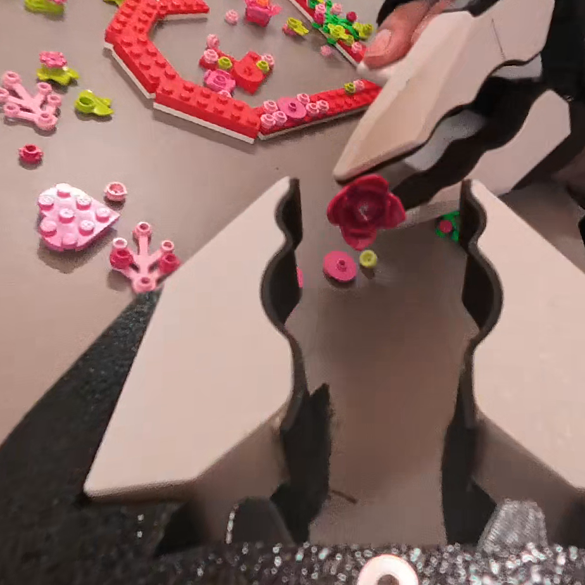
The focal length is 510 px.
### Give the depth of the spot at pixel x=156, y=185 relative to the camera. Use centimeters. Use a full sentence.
The spot at pixel x=156, y=185 is at a depth of 22.3 cm.

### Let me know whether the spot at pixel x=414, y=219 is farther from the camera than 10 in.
No

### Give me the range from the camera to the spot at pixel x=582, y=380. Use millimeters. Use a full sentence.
From the viewpoint of this photo, the spot at pixel x=582, y=380 is 72 mm away.

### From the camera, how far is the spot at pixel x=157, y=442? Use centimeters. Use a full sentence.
The range from the camera to the spot at pixel x=157, y=442 is 7.4 cm.

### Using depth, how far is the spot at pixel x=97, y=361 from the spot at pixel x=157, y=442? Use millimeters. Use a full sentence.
Taking depth into account, the spot at pixel x=97, y=361 and the spot at pixel x=157, y=442 are 20 mm apart.

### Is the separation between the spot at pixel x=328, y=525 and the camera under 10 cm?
No

